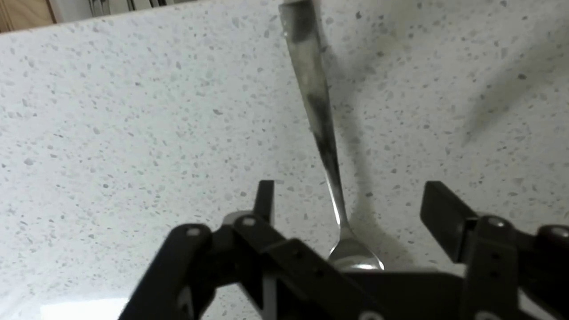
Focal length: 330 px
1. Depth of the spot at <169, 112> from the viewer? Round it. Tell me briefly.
Around 0.18 metres.
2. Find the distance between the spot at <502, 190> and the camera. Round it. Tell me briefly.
Estimated at 0.19 metres.
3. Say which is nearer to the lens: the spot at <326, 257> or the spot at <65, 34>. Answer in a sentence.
The spot at <65, 34> is in front.
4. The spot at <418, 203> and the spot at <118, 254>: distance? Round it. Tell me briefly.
About 0.19 metres apart.
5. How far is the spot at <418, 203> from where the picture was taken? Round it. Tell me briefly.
0.20 metres from the camera.
